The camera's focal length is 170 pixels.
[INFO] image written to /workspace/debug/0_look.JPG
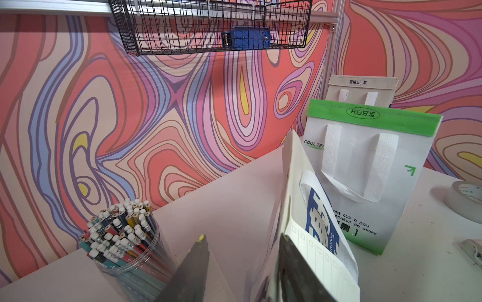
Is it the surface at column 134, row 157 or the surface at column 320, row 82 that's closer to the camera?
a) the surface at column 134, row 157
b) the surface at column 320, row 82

a

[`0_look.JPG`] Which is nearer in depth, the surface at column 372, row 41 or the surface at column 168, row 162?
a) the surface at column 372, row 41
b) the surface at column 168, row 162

b

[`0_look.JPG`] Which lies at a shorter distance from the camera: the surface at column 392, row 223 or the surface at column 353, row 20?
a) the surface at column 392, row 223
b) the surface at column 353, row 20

a

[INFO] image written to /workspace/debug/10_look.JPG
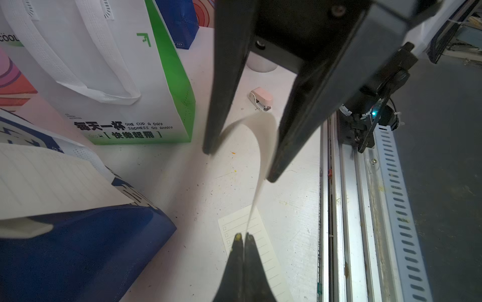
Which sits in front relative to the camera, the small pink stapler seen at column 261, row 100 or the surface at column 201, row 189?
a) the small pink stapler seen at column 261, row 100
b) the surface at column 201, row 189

b

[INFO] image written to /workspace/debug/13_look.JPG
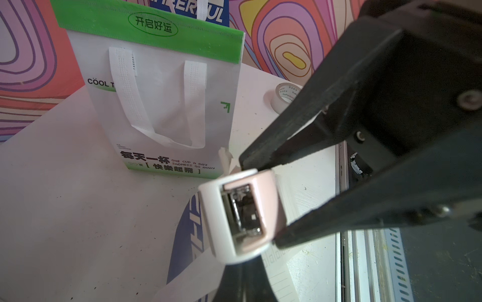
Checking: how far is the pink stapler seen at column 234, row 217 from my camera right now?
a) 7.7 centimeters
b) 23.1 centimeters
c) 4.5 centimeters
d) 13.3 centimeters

a

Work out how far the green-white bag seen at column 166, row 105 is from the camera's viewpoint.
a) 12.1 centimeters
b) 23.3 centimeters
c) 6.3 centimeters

b

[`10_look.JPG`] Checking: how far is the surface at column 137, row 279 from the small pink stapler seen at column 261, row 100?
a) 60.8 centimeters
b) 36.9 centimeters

b

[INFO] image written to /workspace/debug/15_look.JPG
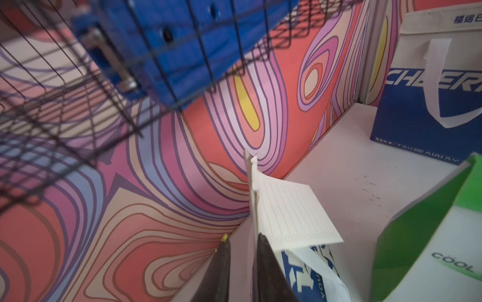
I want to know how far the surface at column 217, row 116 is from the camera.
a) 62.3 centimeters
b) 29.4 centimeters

b

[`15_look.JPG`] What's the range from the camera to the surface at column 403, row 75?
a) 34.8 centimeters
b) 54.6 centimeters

a

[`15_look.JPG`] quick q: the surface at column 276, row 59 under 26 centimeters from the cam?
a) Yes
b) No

b

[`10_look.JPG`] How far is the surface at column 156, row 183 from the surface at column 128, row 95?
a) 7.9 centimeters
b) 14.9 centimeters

b

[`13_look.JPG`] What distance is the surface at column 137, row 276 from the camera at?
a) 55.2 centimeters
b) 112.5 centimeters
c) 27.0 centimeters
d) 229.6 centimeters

c

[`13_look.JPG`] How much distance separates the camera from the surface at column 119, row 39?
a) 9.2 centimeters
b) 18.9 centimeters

b

